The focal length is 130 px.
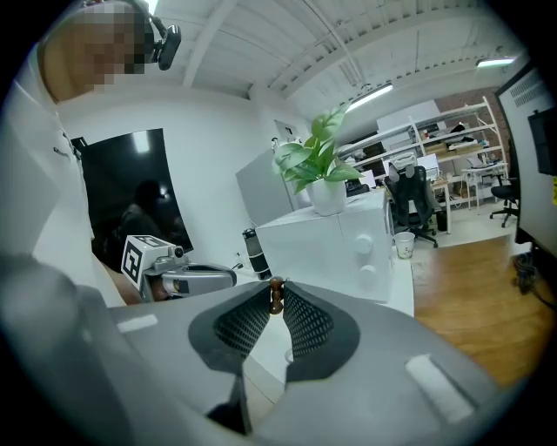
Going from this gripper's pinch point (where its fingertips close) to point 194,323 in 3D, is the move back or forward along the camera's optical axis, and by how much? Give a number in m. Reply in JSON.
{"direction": "back", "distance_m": 0.066}

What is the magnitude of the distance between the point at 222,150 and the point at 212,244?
908 mm

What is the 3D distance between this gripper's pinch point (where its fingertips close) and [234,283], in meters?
0.099

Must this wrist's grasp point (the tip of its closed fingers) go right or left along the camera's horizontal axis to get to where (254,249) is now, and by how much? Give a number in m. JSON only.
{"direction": "left", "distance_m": 0.109}

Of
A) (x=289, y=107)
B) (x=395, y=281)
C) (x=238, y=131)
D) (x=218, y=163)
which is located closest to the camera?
(x=395, y=281)

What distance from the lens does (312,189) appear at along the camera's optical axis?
291 millimetres

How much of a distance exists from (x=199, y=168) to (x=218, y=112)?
0.786 meters

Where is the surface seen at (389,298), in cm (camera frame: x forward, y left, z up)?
(25.9, -29.3, -21.0)

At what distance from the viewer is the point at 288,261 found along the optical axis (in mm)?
459

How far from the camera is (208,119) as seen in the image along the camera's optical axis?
1.087 meters

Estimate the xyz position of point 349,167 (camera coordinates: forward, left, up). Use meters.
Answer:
(0.237, -0.141, 0.105)

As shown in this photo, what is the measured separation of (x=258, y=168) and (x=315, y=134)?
88.0 cm

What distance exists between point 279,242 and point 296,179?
0.242 metres

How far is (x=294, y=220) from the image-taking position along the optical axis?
0.409 m

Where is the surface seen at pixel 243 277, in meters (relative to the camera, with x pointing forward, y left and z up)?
(0.688, 0.204, -0.323)

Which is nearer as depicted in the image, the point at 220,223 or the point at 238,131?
the point at 220,223

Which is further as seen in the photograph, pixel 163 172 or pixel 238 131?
pixel 238 131

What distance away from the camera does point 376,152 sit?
3451 millimetres

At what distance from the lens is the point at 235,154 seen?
125.2cm

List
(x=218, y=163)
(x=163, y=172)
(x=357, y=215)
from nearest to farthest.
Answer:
1. (x=357, y=215)
2. (x=163, y=172)
3. (x=218, y=163)

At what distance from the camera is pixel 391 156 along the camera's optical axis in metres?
2.205

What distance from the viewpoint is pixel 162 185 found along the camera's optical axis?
20.31 inches

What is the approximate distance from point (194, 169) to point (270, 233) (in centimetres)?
97.9

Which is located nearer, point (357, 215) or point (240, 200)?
point (357, 215)

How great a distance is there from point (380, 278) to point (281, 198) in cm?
78.4

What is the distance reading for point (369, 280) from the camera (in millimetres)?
264

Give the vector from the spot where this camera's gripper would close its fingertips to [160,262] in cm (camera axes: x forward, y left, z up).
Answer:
(5.3, 18.0, -1.4)
